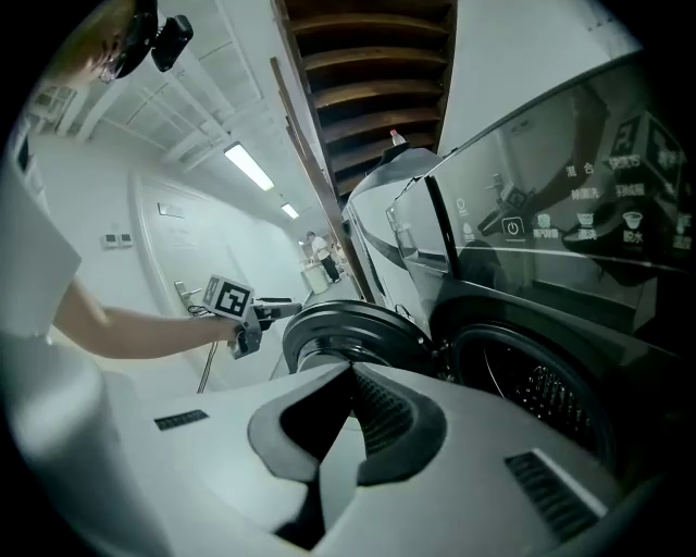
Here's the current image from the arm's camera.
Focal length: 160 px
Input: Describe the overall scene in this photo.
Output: A wide-angle view from a gripper shows a dark front-loading washing machine on the right, with wooden stairs rising above it. On the left, an arm extends toward another handheld device carrying a black-and-white square marker. A white-walled corridor with ceiling lights stretches into the background, where a person is standing.
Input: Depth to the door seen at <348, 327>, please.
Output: approximately 39.4 centimetres
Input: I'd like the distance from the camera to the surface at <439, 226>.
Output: approximately 17.9 centimetres
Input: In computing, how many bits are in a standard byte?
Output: A standard byte contains eight bits.
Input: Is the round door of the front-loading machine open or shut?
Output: Open
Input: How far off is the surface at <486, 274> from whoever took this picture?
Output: approximately 13.8 centimetres
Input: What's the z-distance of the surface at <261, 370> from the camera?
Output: approximately 159.6 centimetres
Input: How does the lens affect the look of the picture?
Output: The fisheye lens curves and distorts the view and leaves the corners black.
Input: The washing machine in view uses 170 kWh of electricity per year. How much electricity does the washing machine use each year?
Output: The washing machine uses 170 kWh of electricity per year.
